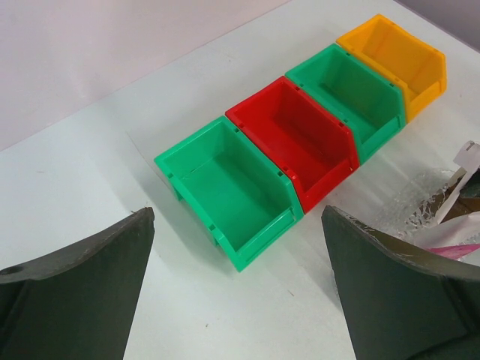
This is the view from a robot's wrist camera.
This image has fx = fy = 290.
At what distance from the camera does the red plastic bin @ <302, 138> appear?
19.9in
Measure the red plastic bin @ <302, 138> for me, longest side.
7.3in
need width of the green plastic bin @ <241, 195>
4.7in
